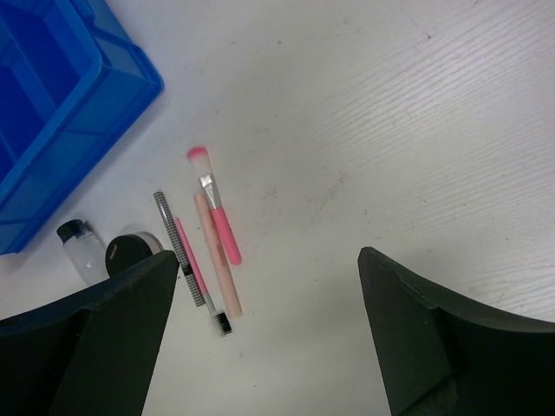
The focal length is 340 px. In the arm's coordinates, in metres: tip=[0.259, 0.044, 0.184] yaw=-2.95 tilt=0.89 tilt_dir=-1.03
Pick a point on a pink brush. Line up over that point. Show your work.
Pink brush: at (197, 155)
Where the gripper would land: (346, 222)
Error right in the picture ~ -0.148 m
Error up in the picture ~ 0.064 m
Picture right, in the arm's axes = (cos(yaw), sin(yaw)) = (cos(-2.95), sin(-2.95)) = (-0.982, -0.190)
Picture up, in the arm's axes = (-sin(yaw), cos(yaw)) = (0.190, -0.982)
Move = error right * picture right + error up * picture up = -0.148 * (-0.982, -0.190) + 0.064 * (0.190, -0.982) = (0.157, -0.035) m
Target = tip + move = (0.259, 0.044) + (0.157, -0.035) = (0.416, 0.009) m
Distance to move = sqrt(0.157**2 + (-0.035)**2) = 0.161 m
Lined up already (within 0.02 m)? 0.161 >= 0.02, so no
